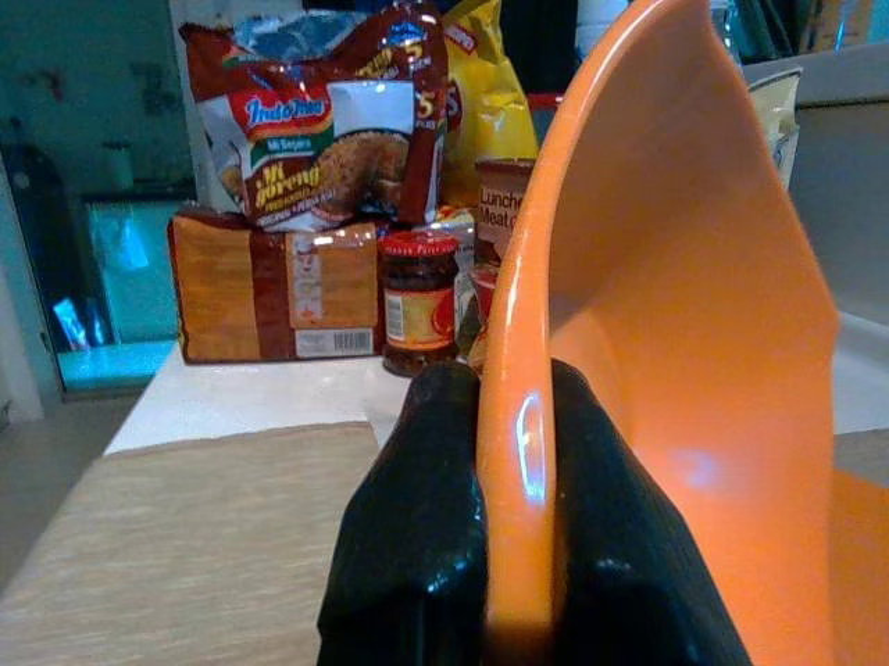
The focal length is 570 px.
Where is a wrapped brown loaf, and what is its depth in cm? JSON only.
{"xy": [271, 293], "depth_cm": 44.6}
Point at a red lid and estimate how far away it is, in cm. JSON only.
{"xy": [418, 244], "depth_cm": 42.0}
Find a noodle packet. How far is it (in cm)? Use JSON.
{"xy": [328, 125], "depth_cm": 41.6}
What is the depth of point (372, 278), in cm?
45.1
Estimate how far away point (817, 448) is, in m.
0.190
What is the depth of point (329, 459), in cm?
32.3
